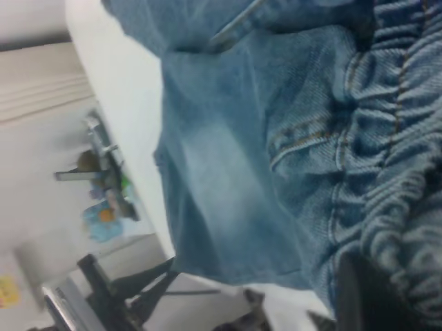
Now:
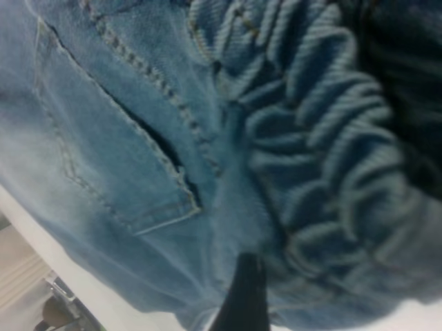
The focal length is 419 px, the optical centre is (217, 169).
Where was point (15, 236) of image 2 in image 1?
[72, 51]
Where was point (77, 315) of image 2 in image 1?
[106, 168]
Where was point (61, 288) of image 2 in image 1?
[99, 136]
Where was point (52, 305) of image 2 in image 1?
[88, 155]
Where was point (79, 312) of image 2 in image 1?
[108, 166]
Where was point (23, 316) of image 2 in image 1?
[61, 154]
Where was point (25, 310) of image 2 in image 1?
[64, 150]
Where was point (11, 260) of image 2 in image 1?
[62, 71]
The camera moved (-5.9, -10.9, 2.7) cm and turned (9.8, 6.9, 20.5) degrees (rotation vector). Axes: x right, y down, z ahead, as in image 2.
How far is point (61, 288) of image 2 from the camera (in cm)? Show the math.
Match in image 1: (99, 136)
Lens distortion: small
Corrected for the turn = (99, 136) rotated by (-9.8, -6.9, -20.5) degrees = (51, 262)
Parallax in y = 262 - 288 = -26 px
Pixels from centre = 262 - 169 = 93 px
Depth = (focal length * move down - pixels from centre * move ahead) / parallax = (419 * (-10.9) - 93 * 2.7) / (-26) = (-4567.1 - 251.1) / (-26) = -4818.2 / (-26) = 185.3 cm
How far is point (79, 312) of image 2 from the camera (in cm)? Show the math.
Match in image 1: (108, 166)
Lens distortion: small
Corrected for the turn = (108, 166) rotated by (-9.8, -6.9, -20.5) degrees = (70, 289)
Parallax in y = 289 - 312 = -23 px
Pixels from centre = 289 - 169 = 120 px
Depth = (focal length * move down - pixels from centre * move ahead) / parallax = (419 * (-10.9) - 120 * 2.7) / (-23) = (-4567.1 - 324) / (-23) = -4891.1 / (-23) = 212.7 cm
